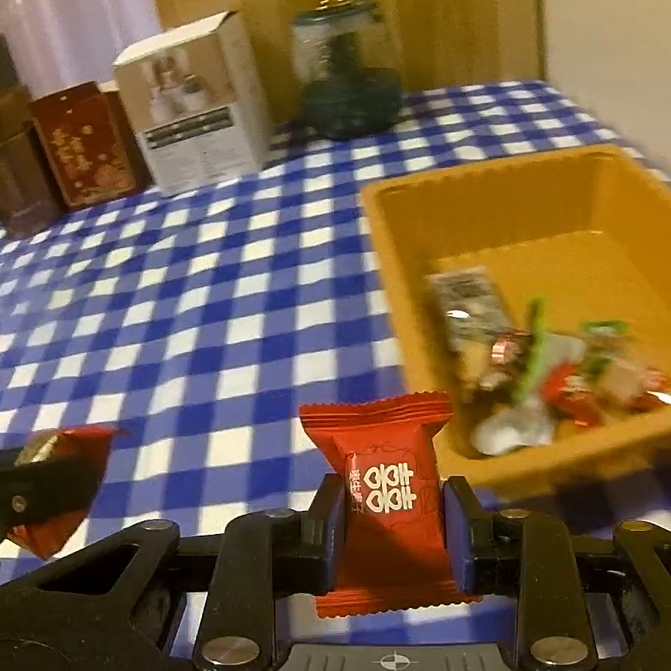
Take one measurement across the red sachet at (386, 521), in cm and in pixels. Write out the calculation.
Real size ~ 5.5 cm
Endpoints: (373, 402), (396, 609)
Size in the image = sqrt((396 - 373)**2 + (609 - 402)**2) = 208 px
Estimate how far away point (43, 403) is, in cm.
39.4
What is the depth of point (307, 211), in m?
0.535
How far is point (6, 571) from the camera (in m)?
0.280
